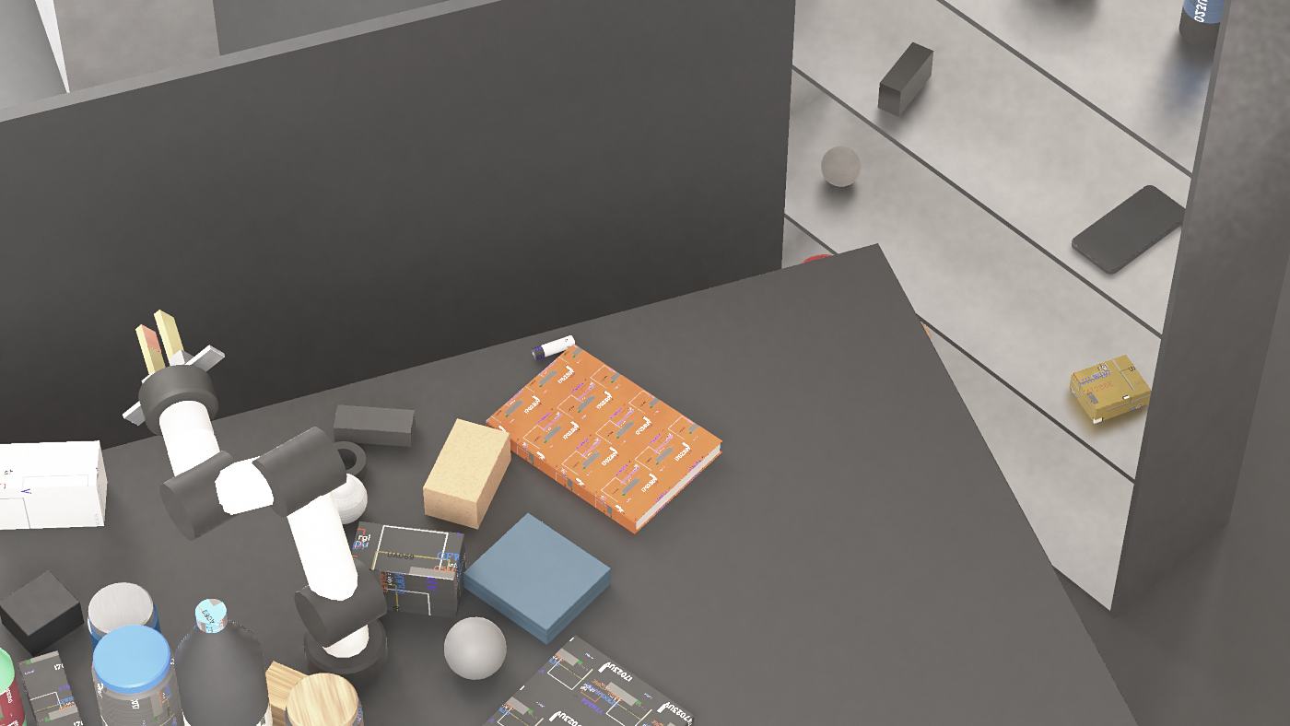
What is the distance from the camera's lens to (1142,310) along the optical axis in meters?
4.152

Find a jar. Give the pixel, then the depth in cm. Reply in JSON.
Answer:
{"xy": [136, 679], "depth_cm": 342.7}

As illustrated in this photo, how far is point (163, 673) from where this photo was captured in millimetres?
3439

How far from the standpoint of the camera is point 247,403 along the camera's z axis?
4.315 meters

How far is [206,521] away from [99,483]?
0.301 meters

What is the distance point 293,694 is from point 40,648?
354 mm

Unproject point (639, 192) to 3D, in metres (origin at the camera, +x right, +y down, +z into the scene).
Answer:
(-0.008, -0.218, 4.272)

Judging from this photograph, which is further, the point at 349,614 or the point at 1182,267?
the point at 1182,267

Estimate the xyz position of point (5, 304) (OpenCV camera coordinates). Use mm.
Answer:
(-768, -70, 4026)

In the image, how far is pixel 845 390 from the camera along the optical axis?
3.859 meters

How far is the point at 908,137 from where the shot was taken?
4.342m

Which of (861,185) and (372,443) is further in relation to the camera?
(861,185)

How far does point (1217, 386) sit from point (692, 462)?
90.1 centimetres

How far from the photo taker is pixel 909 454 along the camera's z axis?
3.799m

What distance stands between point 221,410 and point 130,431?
120 mm

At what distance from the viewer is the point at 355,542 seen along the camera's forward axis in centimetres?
362.6

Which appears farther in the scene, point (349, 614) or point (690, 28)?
point (690, 28)

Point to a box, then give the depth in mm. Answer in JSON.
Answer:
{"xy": [537, 578], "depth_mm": 3649}

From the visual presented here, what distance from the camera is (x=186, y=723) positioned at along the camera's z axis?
3382 millimetres
